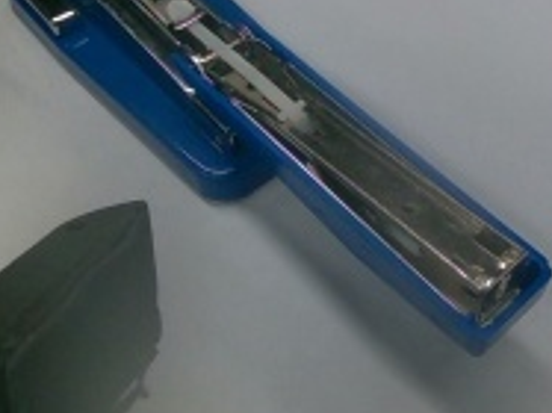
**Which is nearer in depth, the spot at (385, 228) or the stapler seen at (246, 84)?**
spot at (385, 228)

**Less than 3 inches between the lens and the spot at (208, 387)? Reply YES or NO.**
NO

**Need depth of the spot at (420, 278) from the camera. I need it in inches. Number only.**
5.2

